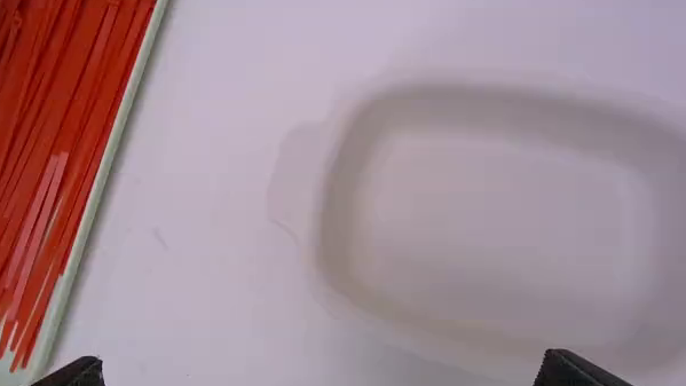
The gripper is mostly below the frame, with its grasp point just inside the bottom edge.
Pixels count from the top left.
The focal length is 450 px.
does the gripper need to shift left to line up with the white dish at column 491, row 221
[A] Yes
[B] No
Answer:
[B]
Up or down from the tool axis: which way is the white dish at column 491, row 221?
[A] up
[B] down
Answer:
[B]
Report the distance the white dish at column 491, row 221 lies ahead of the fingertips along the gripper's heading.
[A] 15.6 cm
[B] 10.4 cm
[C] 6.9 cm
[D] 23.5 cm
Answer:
[A]
